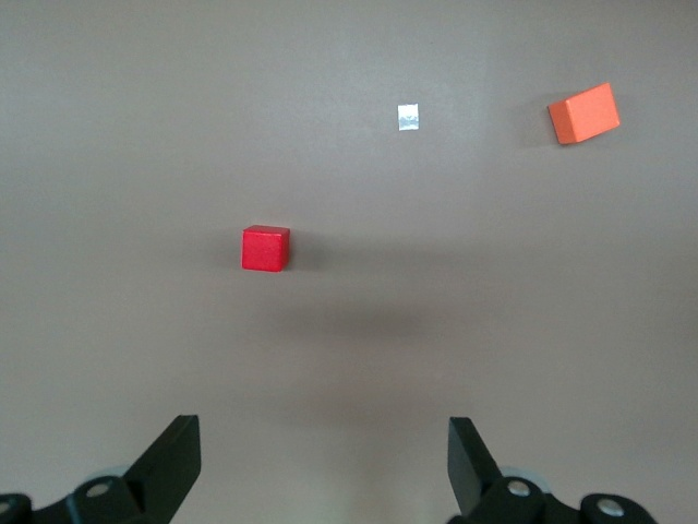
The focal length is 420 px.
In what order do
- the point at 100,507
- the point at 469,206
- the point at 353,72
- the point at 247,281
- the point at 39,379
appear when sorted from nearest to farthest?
the point at 100,507
the point at 353,72
the point at 469,206
the point at 247,281
the point at 39,379

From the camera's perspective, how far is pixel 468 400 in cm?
60.0

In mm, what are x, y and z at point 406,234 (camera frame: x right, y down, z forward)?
(69, -42, 547)

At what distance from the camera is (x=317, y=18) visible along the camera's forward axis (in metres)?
0.489

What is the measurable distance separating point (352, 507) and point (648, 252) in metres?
0.557

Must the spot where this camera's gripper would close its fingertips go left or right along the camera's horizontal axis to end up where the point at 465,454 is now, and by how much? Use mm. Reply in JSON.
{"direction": "right", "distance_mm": 45}

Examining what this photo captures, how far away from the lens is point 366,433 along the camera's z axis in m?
0.620

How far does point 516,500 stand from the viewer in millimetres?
100

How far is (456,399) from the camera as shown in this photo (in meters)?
0.600

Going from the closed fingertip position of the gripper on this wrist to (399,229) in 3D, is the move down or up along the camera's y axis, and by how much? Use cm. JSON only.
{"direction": "up", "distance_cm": 11.0}

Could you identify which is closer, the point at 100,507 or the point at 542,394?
the point at 100,507

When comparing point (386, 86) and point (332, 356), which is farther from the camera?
point (332, 356)

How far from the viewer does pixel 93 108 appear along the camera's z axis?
52.3 cm

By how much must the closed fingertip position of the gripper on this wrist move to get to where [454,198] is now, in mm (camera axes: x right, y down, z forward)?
(139, -149, 369)

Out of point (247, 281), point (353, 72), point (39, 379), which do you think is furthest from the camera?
point (39, 379)

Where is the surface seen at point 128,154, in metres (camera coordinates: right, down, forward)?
(-0.286, -0.143, 0.535)

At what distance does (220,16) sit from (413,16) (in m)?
0.226

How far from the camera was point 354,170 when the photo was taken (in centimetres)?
53.0

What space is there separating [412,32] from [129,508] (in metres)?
0.526

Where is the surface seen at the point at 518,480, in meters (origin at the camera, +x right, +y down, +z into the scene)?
(0.042, 0.054, 0.105)

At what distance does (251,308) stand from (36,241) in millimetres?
304

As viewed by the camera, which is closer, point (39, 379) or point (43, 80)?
point (43, 80)

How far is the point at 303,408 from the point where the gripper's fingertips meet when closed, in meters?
0.476

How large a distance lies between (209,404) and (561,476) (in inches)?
20.92

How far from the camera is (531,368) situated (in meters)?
0.585

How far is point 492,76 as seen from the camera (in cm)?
49.7

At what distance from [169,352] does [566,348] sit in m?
0.555
